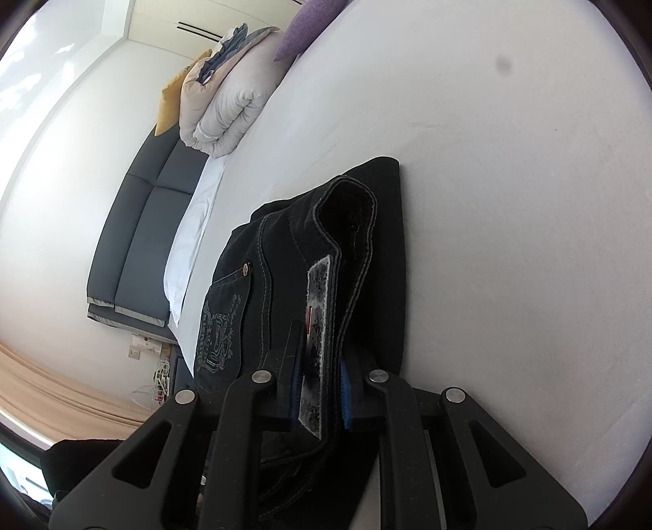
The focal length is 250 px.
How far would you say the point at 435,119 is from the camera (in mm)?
121

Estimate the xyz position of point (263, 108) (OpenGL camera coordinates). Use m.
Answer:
(-0.225, 0.617, -0.861)

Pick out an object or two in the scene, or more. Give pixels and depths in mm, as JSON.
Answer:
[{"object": "wide white bed sheet", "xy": [509, 204], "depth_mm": 77}, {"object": "rolled pale duvet", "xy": [227, 109], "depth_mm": 874}, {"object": "dark grey padded headboard", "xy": [138, 228], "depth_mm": 1351}]

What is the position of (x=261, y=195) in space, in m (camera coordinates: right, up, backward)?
(-0.092, 0.105, -0.381)

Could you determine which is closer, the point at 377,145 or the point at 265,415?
the point at 265,415

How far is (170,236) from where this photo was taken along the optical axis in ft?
4.767

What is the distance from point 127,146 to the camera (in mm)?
1410

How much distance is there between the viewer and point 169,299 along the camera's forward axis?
111.2 cm

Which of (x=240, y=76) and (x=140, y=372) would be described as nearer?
(x=240, y=76)

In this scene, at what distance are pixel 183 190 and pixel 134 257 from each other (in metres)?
0.583

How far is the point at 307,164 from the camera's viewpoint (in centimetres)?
26.5

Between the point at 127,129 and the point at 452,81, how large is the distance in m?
2.343

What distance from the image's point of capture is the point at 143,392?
4.088 ft

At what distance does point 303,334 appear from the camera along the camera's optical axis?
11.2 centimetres

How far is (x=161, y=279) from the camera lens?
1366 mm

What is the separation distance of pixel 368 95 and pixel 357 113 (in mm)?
24

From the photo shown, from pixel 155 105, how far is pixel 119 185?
0.853 m
